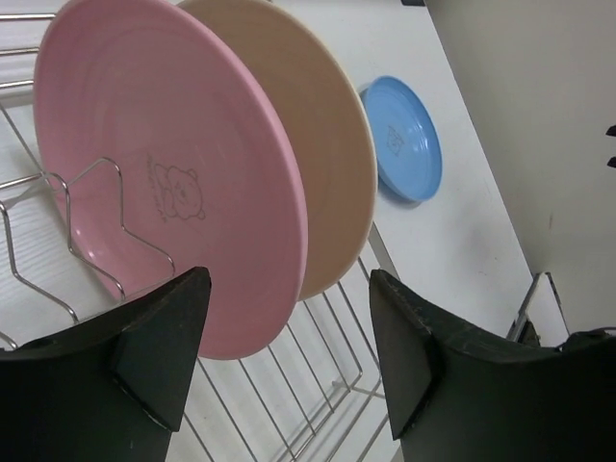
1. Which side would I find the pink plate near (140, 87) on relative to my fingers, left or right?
left
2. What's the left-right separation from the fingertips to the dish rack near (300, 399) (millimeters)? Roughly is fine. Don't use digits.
right by five millimetres
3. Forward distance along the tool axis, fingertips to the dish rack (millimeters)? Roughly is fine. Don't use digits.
thirty millimetres
